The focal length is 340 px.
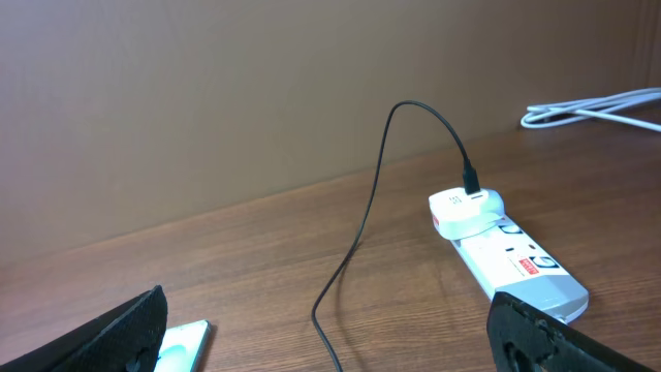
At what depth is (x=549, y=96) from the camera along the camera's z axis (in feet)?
1.879

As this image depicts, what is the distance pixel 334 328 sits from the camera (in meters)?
0.323

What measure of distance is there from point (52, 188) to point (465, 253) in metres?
0.745

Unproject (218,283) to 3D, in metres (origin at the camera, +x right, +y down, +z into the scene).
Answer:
(-0.144, 0.130, 0.443)

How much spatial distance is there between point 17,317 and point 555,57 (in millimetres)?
955

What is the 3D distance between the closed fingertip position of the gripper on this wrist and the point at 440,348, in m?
0.223

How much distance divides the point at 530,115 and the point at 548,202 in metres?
0.246

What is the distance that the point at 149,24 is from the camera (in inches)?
20.47

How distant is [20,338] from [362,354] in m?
0.500

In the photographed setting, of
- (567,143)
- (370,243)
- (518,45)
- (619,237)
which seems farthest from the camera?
(518,45)

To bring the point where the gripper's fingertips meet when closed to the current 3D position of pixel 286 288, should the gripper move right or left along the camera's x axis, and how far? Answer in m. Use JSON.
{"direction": "left", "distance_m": 0.047}

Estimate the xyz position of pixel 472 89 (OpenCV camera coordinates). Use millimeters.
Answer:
(247, -164, 567)

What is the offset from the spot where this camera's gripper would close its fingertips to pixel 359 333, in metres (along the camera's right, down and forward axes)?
(0.031, 0.102, 0.214)

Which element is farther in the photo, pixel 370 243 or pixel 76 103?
pixel 76 103

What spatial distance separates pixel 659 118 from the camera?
480 millimetres

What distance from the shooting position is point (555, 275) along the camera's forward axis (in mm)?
275

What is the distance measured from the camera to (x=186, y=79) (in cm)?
55.7

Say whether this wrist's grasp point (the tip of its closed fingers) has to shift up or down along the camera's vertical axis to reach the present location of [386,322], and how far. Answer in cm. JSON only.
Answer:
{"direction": "down", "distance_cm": 9.3}

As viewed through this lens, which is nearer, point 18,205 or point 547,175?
point 547,175

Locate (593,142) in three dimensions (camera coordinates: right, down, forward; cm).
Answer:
(38.3, -6.3, 47.7)

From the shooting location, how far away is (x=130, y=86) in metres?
0.561

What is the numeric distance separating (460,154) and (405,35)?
0.214 meters

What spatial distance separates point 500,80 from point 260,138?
424mm

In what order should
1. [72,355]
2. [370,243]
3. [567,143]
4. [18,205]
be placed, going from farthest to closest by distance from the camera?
[18,205] → [567,143] → [370,243] → [72,355]

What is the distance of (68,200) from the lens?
65.8 cm

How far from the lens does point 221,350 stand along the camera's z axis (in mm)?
339

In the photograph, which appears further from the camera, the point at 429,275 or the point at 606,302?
the point at 429,275
